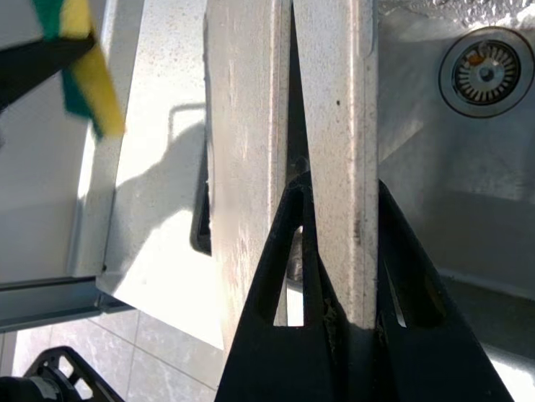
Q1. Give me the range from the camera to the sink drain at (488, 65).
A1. It's about 588 millimeters away.

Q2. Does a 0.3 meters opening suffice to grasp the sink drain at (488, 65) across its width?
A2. yes

